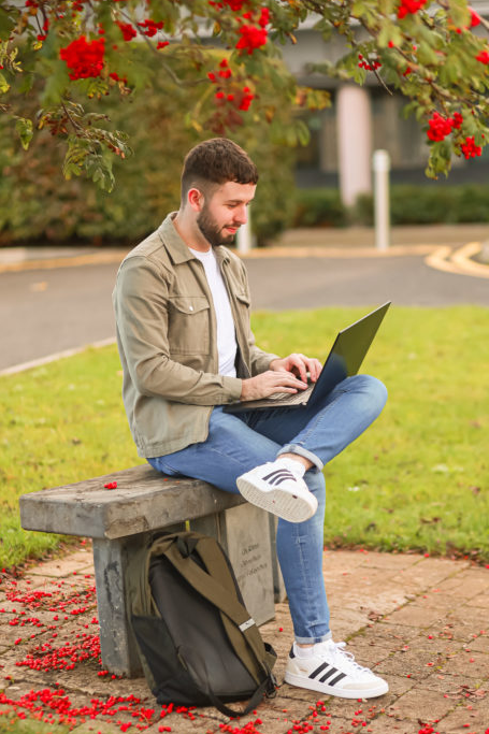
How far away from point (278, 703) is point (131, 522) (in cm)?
74

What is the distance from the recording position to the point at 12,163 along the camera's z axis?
679 inches

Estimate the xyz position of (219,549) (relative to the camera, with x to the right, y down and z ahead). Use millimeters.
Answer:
(-81, 600, 3595)

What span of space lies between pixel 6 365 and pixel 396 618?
558 centimetres

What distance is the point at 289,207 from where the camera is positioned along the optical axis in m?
19.5

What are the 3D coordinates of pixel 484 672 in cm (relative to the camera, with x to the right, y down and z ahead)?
(81, 104, 371)

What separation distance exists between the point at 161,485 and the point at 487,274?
34.8 ft

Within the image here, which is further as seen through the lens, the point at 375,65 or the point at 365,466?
the point at 365,466

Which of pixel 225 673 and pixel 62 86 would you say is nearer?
pixel 62 86

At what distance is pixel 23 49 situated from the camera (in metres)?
3.22

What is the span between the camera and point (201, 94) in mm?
4578

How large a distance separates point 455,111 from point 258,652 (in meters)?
1.78

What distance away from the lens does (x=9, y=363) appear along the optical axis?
9.21m

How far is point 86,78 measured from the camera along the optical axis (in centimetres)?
307

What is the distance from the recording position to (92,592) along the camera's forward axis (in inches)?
181

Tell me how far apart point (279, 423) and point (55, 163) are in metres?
14.5

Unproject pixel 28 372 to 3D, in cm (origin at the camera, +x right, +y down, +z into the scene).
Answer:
(-169, 4, 857)

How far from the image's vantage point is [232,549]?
13.3 feet

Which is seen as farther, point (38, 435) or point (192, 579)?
point (38, 435)

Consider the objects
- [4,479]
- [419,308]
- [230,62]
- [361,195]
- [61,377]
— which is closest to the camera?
[230,62]

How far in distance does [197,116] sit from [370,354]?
431 cm

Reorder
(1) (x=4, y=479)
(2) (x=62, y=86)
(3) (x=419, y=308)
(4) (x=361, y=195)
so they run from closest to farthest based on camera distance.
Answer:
(2) (x=62, y=86) < (1) (x=4, y=479) < (3) (x=419, y=308) < (4) (x=361, y=195)

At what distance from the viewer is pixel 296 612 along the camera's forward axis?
3652 millimetres
